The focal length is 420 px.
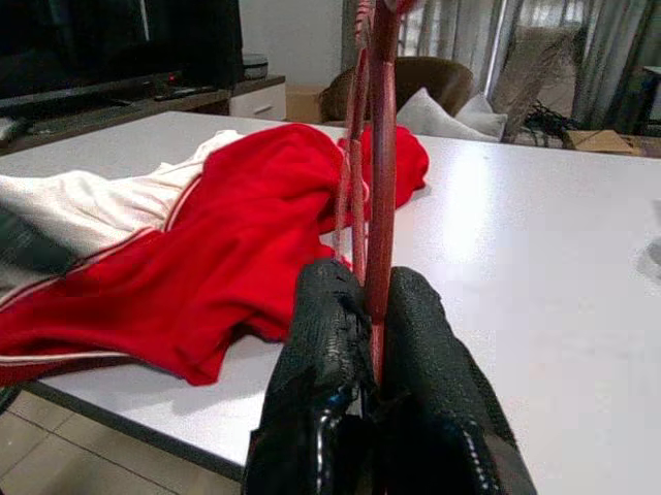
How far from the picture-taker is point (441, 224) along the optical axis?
44.5cm

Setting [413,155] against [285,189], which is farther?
[413,155]

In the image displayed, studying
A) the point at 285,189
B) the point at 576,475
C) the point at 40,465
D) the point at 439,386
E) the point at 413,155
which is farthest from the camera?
the point at 40,465

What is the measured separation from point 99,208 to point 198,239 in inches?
7.06

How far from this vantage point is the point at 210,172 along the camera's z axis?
0.394 meters

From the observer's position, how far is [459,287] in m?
0.343

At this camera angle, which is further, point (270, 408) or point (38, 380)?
point (38, 380)

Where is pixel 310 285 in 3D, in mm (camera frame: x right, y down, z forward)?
(-3, 7, 78)

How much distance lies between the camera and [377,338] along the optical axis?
0.075m

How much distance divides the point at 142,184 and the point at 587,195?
0.526 metres

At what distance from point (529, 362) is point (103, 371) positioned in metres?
0.270

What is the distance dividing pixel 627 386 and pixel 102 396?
31.3 cm

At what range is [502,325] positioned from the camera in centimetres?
30.1

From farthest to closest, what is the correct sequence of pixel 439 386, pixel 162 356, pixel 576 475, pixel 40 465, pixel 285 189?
pixel 40 465 → pixel 285 189 → pixel 162 356 → pixel 576 475 → pixel 439 386

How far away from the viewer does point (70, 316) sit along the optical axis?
256 mm

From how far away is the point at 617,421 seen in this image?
230 mm

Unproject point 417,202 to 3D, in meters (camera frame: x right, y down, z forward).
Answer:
(0.106, -0.051, 0.496)

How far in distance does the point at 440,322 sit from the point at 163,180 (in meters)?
0.402

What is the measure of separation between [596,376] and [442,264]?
0.147m

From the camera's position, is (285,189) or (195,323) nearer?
(195,323)

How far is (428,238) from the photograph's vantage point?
0.418m

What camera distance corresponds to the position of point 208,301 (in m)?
0.255

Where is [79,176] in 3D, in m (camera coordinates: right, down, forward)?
(-0.251, -0.069, 0.420)
